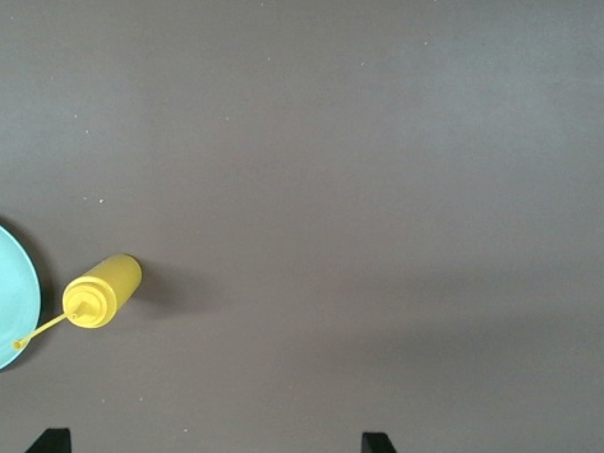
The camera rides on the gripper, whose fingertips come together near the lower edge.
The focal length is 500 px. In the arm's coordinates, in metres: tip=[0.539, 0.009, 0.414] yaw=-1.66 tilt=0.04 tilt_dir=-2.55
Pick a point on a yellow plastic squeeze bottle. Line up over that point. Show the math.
Yellow plastic squeeze bottle: at (95, 294)
Where the gripper would land: (232, 264)
Error right in the picture ≈ -0.116 m
Error up in the picture ≈ -0.002 m
Picture right, in the arm's axes = (cos(yaw), sin(yaw)) = (cos(-1.66), sin(-1.66)) = (-0.089, -0.996)
Picture up, in the arm's axes = (-sin(yaw), cos(yaw)) = (0.996, -0.089)
Move = error right × picture right + error up × picture up = -0.116 × (-0.089, -0.996) + (-0.002) × (0.996, -0.089) = (0.008, 0.116) m
New position = tip + move = (0.539, 0.009) + (0.008, 0.116) = (0.547, 0.125) m
Distance to move = √(0.008² + 0.116²) = 0.116 m
Already lined up (within 0.02 m)? 0.116 ≥ 0.02, so no
